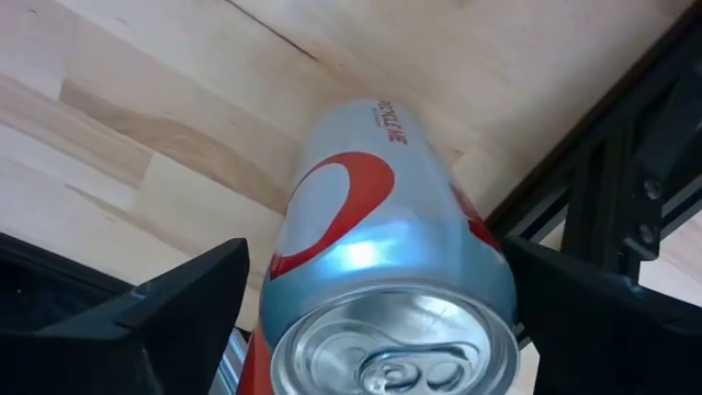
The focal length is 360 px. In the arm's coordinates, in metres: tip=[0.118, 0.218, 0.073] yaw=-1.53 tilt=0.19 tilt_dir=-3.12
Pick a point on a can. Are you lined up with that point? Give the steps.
Can: at (388, 297)
Going straight down, the gripper lands at: (382, 257)
Offset right in the picture ≈ -0.002 m
Offset up in the picture ≈ 0.019 m (measured in the arm's xy plane; from this camera angle, the point appears below the landing spot)
Picture right, in the arm's axes = (cos(yaw), sin(yaw)) = (cos(-1.53), sin(-1.53)) = (0.041, -0.999)
Picture up, in the arm's axes = (-sin(yaw), cos(yaw)) = (0.999, 0.041)
Move = offset right * picture right + offset up * picture up = -0.002 * (0.041, -0.999) + 0.019 * (0.999, 0.041) = (0.019, 0.003) m
Target = tip + move = (0.118, 0.218) + (0.019, 0.003) = (0.137, 0.221) m
Distance to move = sqrt(0.019^2 + 0.003^2) = 0.019 m
Lined up (within 0.02 m)? 0.019 < 0.02, so yes
